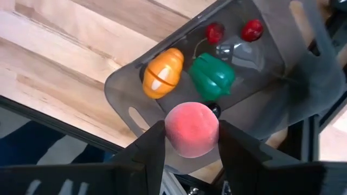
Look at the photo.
the pink peach @ <191, 129> distance from viewpoint: 9 cm
farther-by the point at <208, 45> vs the point at <326, 103>: 7 cm
straight-line distance the orange fruit @ <163, 73> to the pink peach @ <191, 129>: 13 cm
distance the point at <65, 36> to the point at <326, 103>: 32 cm
the orange fruit @ <163, 73> distance from viewpoint: 21 cm
the point at <254, 129> depth: 26 cm
the point at <220, 145> distance from the point at <254, 129>: 19 cm
